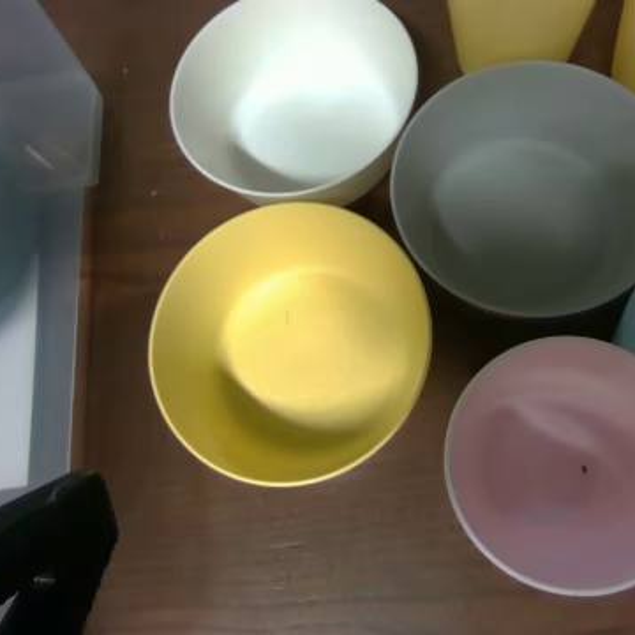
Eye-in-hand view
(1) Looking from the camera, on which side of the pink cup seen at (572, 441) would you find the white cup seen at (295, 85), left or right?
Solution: Left.
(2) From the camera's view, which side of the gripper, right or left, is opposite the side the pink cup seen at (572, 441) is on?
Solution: Left.
